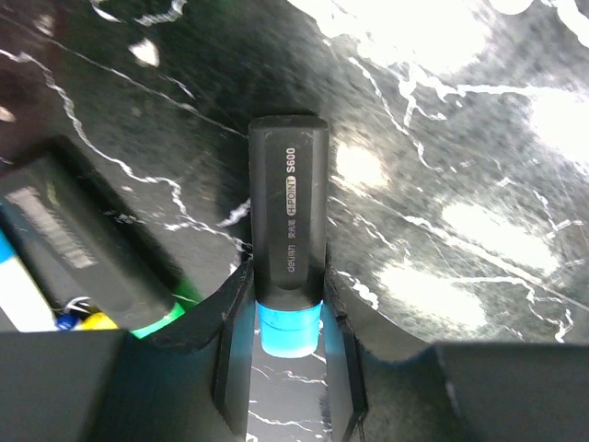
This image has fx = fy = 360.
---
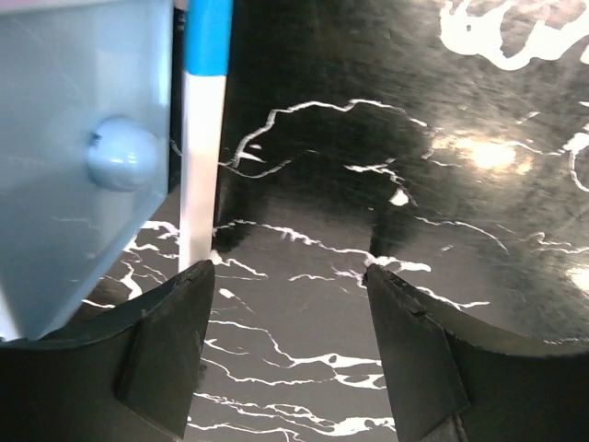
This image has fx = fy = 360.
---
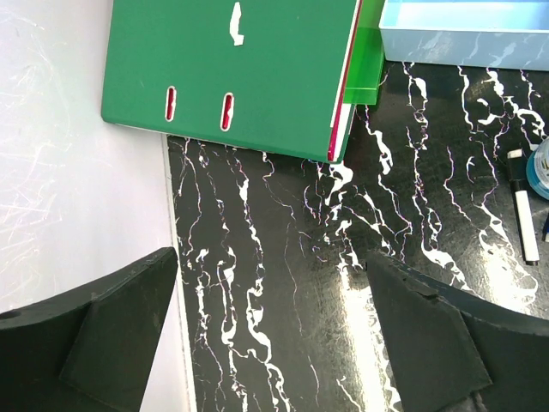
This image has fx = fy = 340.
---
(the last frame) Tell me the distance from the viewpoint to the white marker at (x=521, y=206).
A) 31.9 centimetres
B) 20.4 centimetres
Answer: A
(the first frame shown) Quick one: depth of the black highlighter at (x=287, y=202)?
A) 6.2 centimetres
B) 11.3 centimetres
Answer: B
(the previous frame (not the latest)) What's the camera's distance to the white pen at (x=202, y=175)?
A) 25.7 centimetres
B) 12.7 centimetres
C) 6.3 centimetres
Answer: B
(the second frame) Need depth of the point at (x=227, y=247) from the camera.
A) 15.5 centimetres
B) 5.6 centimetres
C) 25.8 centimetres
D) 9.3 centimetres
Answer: A
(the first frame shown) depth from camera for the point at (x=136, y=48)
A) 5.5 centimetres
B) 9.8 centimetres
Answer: B
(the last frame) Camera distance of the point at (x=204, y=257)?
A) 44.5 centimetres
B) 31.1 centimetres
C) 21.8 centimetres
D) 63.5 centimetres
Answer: A
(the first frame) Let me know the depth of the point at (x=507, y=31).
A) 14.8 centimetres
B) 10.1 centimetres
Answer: B
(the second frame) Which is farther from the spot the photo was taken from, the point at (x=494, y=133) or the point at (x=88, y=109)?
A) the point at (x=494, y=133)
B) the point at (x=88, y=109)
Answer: A
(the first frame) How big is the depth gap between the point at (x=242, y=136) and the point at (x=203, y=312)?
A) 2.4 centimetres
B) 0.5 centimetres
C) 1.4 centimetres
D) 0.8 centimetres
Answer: A
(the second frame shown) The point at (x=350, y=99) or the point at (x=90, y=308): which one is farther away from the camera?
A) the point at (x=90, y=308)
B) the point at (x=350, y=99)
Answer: A
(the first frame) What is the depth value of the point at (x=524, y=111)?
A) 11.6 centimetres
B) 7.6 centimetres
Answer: A
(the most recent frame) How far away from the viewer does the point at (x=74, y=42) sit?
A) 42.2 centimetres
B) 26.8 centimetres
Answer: A
